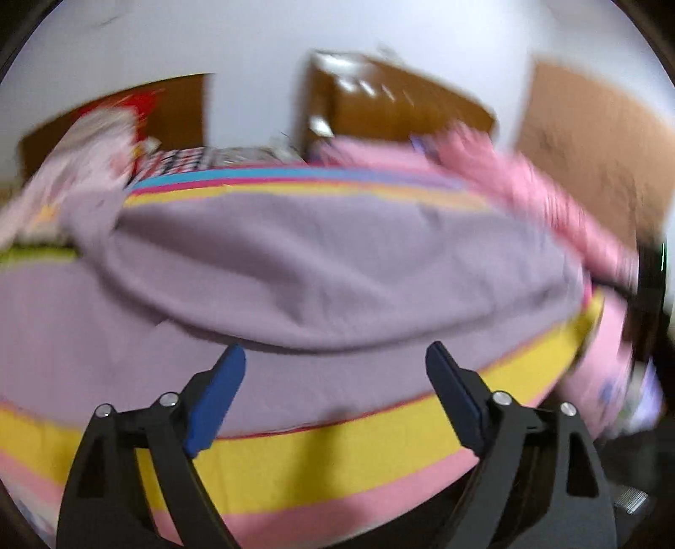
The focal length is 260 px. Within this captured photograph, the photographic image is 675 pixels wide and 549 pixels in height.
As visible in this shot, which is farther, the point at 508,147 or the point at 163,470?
the point at 508,147

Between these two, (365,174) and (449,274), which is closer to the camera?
(449,274)

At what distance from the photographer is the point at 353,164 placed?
41.83 inches

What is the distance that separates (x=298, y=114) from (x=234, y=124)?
0.399m

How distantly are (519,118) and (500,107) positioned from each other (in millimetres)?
406

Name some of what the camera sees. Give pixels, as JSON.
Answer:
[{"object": "striped sheet", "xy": [320, 456]}, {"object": "purple pants", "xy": [328, 262]}]

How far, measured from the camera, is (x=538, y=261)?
335 mm

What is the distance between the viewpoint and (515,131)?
6.464ft

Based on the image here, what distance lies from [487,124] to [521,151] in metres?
0.708

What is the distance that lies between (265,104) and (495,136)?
2017mm

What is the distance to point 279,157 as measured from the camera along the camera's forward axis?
4.033ft

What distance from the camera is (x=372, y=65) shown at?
1.213m

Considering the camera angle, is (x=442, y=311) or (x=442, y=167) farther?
(x=442, y=167)

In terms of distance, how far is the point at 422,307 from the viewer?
0.778 feet

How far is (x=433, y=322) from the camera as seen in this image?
0.738ft

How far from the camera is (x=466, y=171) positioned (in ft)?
3.624

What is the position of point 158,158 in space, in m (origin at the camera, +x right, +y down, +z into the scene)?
(-0.926, -0.627, 1.015)

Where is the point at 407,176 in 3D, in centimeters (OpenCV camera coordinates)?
(18.1, -25.9, 61.0)
